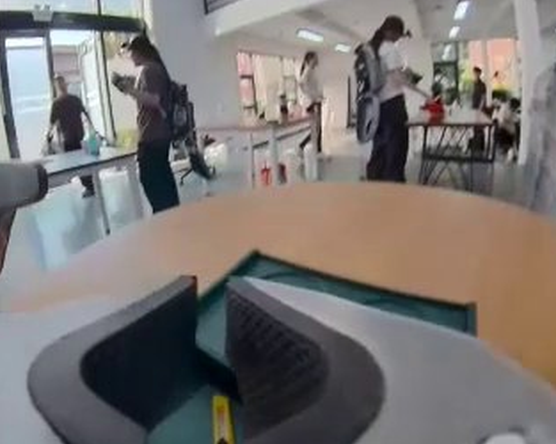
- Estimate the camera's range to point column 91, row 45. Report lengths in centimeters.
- 280.7 centimeters.
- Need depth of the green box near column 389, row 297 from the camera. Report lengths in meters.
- 0.268 meters.
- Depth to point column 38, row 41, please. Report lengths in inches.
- 83.3 inches.
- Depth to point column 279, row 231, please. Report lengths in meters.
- 0.561 meters.
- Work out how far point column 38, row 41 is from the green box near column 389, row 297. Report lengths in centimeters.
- 445.1 centimeters.
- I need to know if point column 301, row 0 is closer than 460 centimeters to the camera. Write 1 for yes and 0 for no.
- 1
